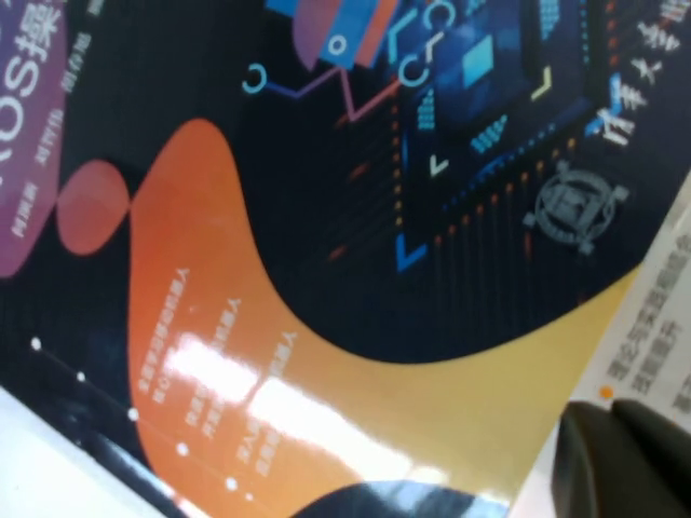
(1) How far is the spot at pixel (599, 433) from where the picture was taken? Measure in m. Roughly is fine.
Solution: 0.10 m
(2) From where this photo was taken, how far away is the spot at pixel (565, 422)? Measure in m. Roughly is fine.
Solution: 0.11 m
